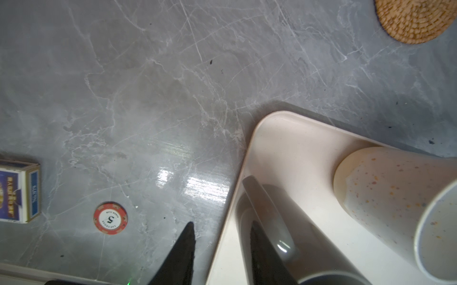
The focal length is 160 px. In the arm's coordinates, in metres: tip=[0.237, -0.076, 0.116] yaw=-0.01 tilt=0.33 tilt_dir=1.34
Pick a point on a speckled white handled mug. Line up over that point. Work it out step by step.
Speckled white handled mug: at (395, 187)
Where the gripper would land: (214, 170)
Gap right in the picture ≈ 0.151 m
Gap up in the picture ≈ 0.007 m (measured parallel to the ground, though from here the point appears below the landing spot)
Picture right, in the arm's axes = (cos(yaw), sin(yaw)) = (cos(-0.01), sin(-0.01)) = (1.000, -0.010)
Picture up, in the arm's axes = (-sin(yaw), cos(yaw)) = (0.010, 1.000)
Move = gap right × picture right + gap up × picture up = 0.151 × (1.000, -0.010) + 0.007 × (0.010, 1.000) = (0.151, 0.005) m
Goal = tip + move = (0.237, -0.076) + (0.151, 0.005) = (0.388, -0.071) m
Length of the move = √(0.151² + 0.005²) = 0.151 m
Lined up to begin with (within 0.02 m)? 0.151 ≥ 0.02, so no
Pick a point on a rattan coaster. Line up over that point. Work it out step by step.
Rattan coaster: at (402, 23)
Where the gripper would land: (214, 170)
Gap right in the picture ≈ 0.213 m
Gap up in the picture ≈ 0.160 m
Picture right, in the arm's axes = (cos(yaw), sin(yaw)) = (cos(-0.01), sin(-0.01)) = (1.000, -0.010)
Picture up, in the arm's axes = (-sin(yaw), cos(yaw)) = (0.010, 1.000)
Move = gap right × picture right + gap up × picture up = 0.213 × (1.000, -0.010) + 0.160 × (0.010, 1.000) = (0.215, 0.158) m
Goal = tip + move = (0.237, -0.076) + (0.215, 0.158) = (0.452, 0.082) m
Length of the move = √(0.215² + 0.158²) = 0.267 m
Lined up to begin with (within 0.02 m)? 0.267 ≥ 0.02, so no
